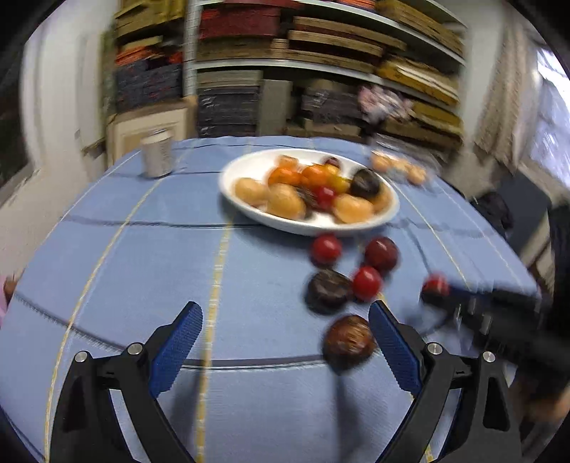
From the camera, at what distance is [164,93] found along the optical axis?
100.0 centimetres

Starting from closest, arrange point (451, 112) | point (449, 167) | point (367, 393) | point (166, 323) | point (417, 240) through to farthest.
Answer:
point (367, 393) < point (166, 323) < point (417, 240) < point (451, 112) < point (449, 167)

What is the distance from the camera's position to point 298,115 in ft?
4.329

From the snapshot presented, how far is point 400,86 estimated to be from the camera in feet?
3.334

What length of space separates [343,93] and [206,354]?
57.37 inches

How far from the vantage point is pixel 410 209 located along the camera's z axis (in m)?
0.344

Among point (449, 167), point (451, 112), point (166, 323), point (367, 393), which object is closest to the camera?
point (367, 393)

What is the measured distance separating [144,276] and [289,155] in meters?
0.327

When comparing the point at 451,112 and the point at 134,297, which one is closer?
the point at 134,297

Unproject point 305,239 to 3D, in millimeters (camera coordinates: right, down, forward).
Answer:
(23, -4, 255)

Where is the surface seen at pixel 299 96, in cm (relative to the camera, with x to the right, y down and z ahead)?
(8.7, -96.5, 121.5)

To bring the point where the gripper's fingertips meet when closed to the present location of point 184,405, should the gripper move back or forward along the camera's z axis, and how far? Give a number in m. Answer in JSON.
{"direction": "back", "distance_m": 0.021}

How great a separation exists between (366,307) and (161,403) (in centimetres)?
19.3

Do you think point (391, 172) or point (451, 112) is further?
point (451, 112)

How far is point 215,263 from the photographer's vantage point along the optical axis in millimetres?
215

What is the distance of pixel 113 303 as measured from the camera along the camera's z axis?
15.9 cm

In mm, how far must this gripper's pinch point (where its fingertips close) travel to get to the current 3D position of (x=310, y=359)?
61

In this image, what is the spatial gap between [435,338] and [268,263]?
0.617ft

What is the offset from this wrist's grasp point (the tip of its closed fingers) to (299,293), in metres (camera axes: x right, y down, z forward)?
(0.013, 0.012, 0.067)

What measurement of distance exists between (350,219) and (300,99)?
133.7 cm

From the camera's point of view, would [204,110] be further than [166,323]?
Yes

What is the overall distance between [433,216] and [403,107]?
122.8 cm

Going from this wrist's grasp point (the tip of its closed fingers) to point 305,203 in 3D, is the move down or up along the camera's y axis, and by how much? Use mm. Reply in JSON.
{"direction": "up", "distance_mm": 81}

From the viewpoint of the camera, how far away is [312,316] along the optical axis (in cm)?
18.0

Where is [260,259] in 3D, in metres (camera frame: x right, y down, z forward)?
(-0.027, 0.018, 0.225)

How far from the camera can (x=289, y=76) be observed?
107.6 centimetres

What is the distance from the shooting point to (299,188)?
264 mm
